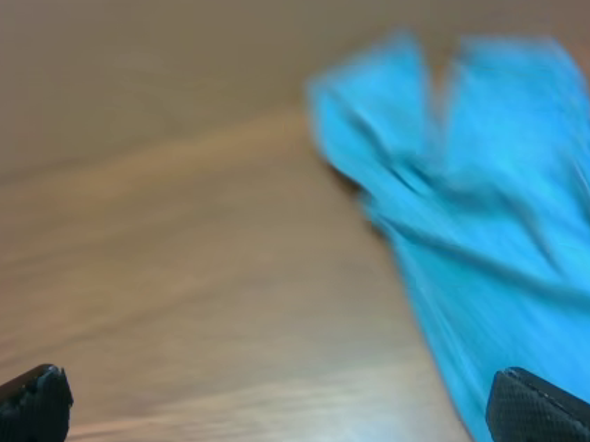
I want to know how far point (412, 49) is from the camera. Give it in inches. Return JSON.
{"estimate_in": 20.7}
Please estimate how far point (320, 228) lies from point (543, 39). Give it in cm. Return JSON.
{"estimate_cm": 40.5}
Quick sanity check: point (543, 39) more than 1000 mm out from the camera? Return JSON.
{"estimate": false}
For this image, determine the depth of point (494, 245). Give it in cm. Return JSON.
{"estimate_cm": 41.2}
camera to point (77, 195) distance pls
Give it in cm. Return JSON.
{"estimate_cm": 58.1}
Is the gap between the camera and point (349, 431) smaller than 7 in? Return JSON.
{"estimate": false}
